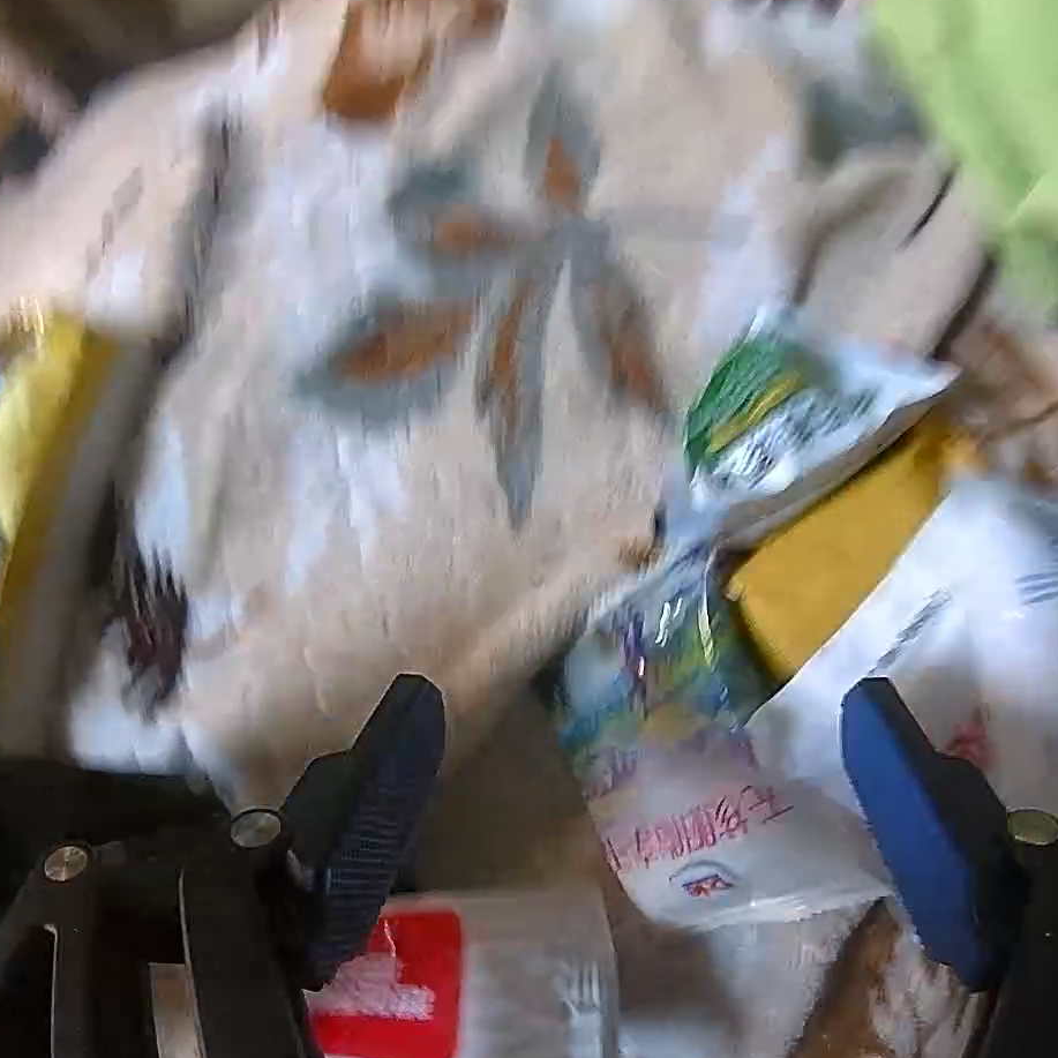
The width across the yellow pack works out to two centimetres.
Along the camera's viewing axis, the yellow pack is fifteen centimetres out.
